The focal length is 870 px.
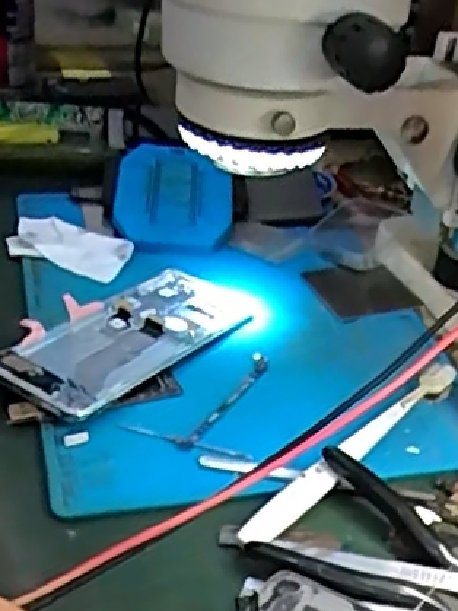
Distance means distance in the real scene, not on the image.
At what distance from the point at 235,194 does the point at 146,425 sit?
9.67 inches

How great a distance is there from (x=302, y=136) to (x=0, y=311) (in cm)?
23.7

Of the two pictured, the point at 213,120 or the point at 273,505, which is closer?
the point at 273,505

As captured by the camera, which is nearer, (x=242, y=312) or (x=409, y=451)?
(x=409, y=451)

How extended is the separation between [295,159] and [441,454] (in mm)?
179

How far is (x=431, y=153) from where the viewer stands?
49.8cm

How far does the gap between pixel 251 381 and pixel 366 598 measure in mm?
168

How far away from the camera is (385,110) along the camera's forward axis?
0.492 meters

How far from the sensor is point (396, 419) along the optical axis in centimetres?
47.6

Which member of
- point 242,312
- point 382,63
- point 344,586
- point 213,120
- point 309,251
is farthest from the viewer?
point 309,251

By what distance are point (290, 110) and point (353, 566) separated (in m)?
0.225

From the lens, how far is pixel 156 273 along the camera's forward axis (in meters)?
0.595

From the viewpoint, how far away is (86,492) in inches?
16.58

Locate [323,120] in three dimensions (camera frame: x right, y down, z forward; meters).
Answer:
(0.050, -0.097, 0.460)

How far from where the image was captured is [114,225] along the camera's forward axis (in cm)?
64.5

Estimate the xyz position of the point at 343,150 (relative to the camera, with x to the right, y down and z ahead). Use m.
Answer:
(0.103, -0.137, 0.781)

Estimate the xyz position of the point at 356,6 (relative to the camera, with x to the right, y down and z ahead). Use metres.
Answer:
(0.061, -0.141, 0.416)

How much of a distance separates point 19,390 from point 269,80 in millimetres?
207

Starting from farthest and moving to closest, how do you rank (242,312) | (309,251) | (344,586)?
(309,251) > (242,312) > (344,586)

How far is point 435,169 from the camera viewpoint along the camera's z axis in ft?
1.658

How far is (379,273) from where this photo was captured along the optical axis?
24.49 inches

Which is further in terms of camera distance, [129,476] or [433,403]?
[433,403]

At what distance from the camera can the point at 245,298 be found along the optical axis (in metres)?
0.578
